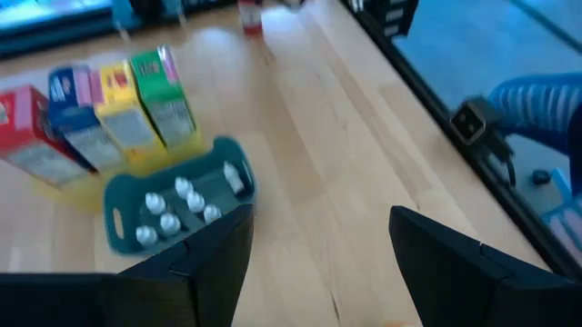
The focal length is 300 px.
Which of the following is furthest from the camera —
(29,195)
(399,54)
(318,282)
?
(399,54)

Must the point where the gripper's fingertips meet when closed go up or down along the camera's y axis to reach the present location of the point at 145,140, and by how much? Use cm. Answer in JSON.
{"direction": "up", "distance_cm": 4.8}

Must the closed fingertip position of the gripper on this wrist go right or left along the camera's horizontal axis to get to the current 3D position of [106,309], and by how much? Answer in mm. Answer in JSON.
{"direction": "left", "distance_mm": 33}

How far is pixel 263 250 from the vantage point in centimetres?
33.5

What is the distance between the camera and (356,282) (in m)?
0.314

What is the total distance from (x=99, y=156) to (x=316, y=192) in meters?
0.249

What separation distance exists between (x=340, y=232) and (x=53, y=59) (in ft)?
1.876

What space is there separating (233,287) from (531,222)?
39.0 cm

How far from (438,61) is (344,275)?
1712mm

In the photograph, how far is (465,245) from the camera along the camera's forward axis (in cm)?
7.3

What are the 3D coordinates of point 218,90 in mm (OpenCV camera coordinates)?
(-118, -120, 462)

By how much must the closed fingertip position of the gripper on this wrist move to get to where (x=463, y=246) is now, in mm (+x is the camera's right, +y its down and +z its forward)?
(32, 1, -38)

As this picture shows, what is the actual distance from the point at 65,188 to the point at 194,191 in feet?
0.473

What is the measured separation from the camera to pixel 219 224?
0.279ft

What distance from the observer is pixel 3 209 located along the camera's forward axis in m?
0.370

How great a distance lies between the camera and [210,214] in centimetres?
31.4

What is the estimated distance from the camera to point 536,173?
1.226m

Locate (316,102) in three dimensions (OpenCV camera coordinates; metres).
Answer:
(0.035, -0.097, 0.443)

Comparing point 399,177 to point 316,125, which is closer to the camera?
point 399,177

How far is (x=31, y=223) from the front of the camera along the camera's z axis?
0.359 metres

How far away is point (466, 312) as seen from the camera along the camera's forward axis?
0.066 m

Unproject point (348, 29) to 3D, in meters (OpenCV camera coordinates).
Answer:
(0.099, -0.248, 0.529)

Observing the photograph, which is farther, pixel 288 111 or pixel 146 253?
pixel 288 111

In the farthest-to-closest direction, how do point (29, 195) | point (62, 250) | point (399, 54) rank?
1. point (399, 54)
2. point (29, 195)
3. point (62, 250)

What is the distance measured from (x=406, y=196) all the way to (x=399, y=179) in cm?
2.4

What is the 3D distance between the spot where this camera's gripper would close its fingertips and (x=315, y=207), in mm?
252
